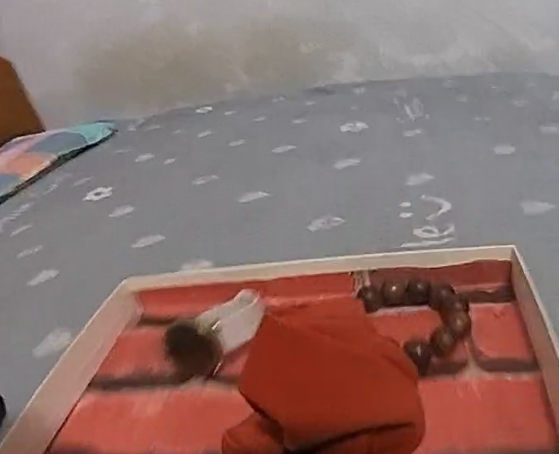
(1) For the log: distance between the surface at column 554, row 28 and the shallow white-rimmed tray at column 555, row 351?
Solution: 124.4 cm.
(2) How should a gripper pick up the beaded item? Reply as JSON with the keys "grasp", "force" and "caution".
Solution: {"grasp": "pinch one or two beads on the exposed curve at the right", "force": "gentle", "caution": "lift slowly, as part of it may be caught under the red item"}
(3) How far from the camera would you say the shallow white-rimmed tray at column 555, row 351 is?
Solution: 24.4 cm.
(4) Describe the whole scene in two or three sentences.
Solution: A shallow box with a pale rim and a red, brick-patterned inside sits on a grey sheet printed with small white shapes. Inside it are a bright red item, a string of dark brown beads, and a blurry object with a dark round end and a pale part. A multicoloured patchwork item lies at the left, and a stained, pale wall is in the background.
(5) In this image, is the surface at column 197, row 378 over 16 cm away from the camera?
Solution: Yep.
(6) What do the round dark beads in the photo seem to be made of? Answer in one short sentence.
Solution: They look like they are made of polished brown wood.
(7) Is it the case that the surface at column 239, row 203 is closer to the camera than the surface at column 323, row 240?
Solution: Nope.
